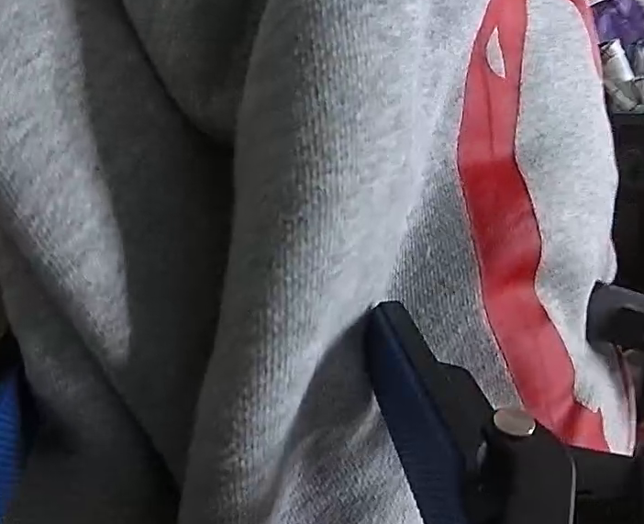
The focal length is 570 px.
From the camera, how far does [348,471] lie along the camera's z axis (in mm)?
115

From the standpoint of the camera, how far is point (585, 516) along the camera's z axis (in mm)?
84

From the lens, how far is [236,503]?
10.2 cm

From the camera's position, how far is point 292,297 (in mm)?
100

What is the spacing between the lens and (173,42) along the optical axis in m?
0.102

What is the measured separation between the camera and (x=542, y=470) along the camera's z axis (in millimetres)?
83

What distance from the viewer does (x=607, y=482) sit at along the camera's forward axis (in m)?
0.085

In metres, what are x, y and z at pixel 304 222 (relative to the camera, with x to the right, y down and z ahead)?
(-0.003, -0.007, 0.098)

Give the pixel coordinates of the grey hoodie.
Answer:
[175, 116]

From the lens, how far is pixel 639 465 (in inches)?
3.42
